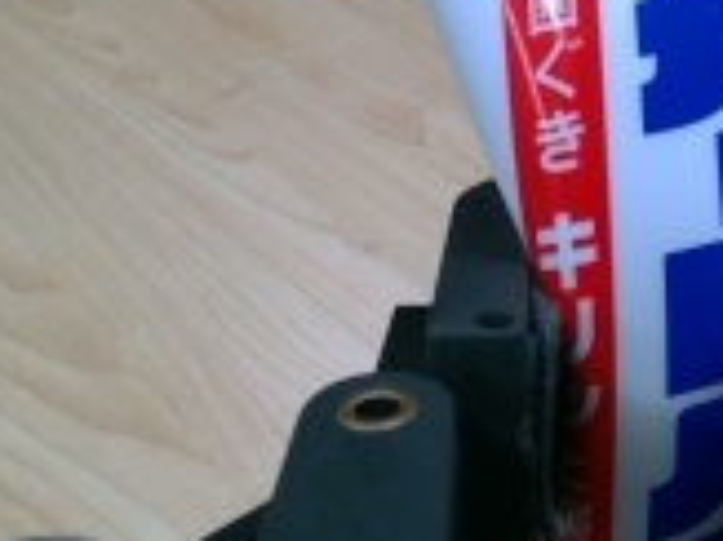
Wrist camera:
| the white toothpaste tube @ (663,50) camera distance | 7 centimetres |
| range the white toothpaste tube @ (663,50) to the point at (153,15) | 48 centimetres |
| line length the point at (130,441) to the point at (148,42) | 24 centimetres |
